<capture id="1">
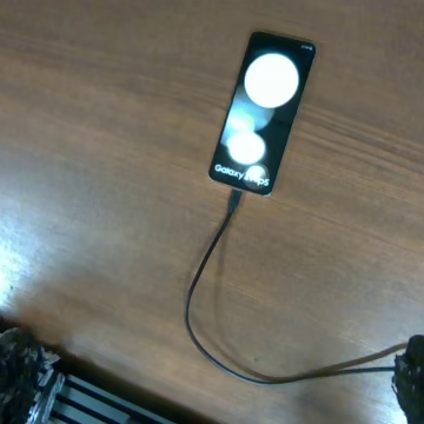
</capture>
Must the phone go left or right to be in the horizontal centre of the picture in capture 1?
left
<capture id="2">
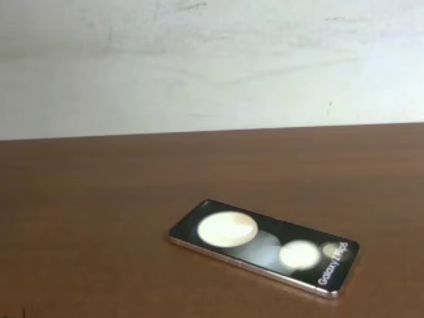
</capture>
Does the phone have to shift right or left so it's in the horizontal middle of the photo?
left
